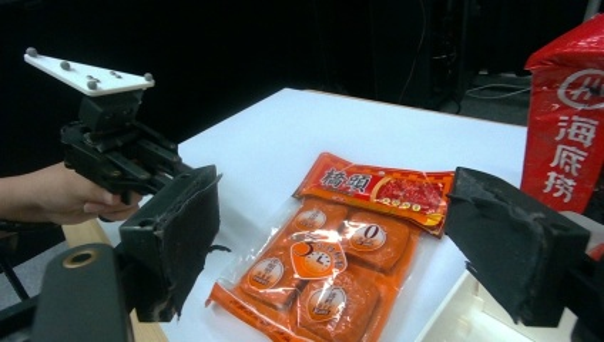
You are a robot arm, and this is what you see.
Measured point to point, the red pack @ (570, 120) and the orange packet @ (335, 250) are 20.3 cm apart.
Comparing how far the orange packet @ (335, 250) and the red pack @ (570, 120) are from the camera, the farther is the orange packet.
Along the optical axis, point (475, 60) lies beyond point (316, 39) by 44.7 cm.
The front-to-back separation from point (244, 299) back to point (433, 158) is 14.4 cm.
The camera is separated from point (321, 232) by 32.2 cm.
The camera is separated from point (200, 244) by 8.3 cm.
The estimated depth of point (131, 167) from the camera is 26.7 cm.
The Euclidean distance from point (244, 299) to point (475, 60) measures 226.5 cm.
